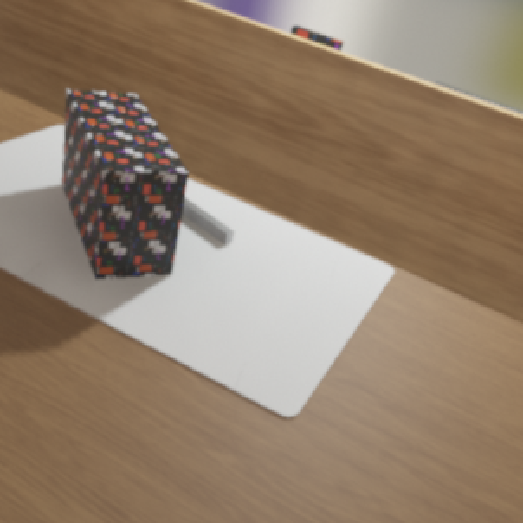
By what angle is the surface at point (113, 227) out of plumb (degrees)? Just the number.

0

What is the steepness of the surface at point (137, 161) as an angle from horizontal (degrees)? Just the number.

0

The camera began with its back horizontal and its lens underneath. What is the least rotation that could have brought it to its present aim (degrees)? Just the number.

59

